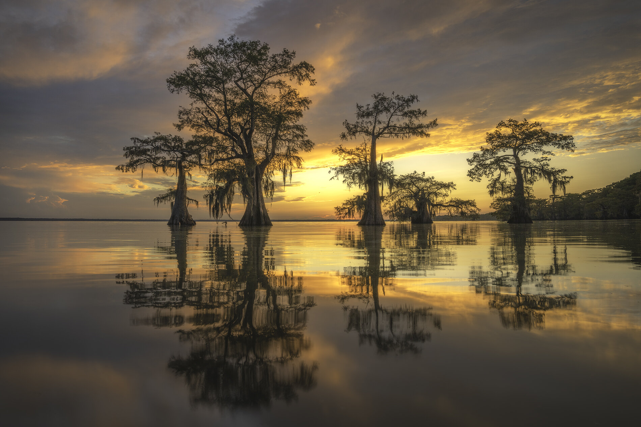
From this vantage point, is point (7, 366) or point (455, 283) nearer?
point (7, 366)

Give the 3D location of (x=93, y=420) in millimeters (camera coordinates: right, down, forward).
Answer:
(-607, 555, 876)

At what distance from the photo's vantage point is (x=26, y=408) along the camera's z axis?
2.98ft

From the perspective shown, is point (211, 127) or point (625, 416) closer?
point (625, 416)

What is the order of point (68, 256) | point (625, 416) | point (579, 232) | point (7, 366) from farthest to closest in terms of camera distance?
1. point (579, 232)
2. point (68, 256)
3. point (7, 366)
4. point (625, 416)

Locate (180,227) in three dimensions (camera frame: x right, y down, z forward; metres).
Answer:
(-9.94, 0.97, 23.17)

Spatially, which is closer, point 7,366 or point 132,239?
point 7,366

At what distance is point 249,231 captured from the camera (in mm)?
14836

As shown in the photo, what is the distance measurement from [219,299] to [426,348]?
53.7 inches

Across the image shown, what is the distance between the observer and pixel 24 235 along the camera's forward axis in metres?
11.1

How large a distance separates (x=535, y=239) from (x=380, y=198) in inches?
749

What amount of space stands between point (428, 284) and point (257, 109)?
1975cm

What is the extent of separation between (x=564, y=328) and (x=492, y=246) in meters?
5.22

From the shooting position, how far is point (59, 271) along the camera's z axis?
3.31 m

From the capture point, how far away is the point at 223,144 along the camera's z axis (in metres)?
22.4

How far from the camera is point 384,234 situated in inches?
462

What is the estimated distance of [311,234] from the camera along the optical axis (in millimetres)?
12062

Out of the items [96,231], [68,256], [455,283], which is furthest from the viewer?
[96,231]

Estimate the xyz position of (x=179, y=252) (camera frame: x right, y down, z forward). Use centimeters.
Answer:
(-232, 64, 537)

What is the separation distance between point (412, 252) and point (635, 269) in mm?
2680

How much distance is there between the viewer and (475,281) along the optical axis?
270cm

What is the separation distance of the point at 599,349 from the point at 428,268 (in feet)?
7.07

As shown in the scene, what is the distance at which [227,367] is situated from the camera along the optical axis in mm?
1147
